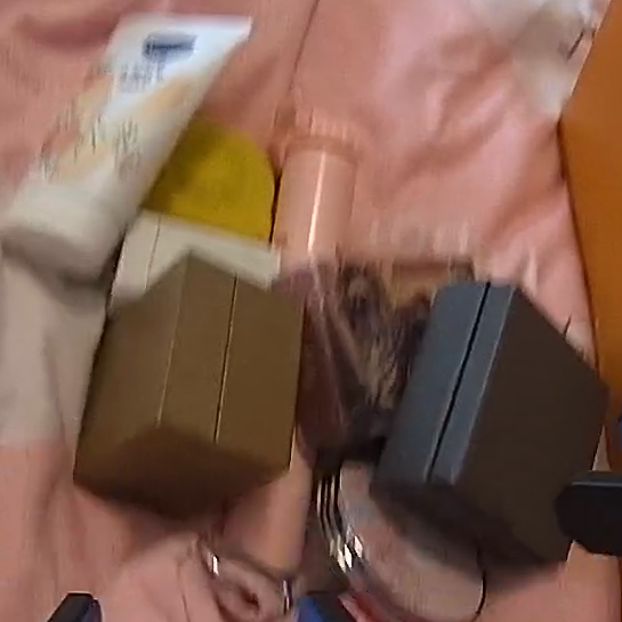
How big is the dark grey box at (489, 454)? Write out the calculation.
Real span ≈ 8.3 cm
Edges: (458, 541), (541, 311)
Span in pixels = sqrt((541 - 458)^2 + (541 - 311)^2) = 245 px
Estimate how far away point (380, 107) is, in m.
0.359
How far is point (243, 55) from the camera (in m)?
0.336
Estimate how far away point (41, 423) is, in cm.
25.2
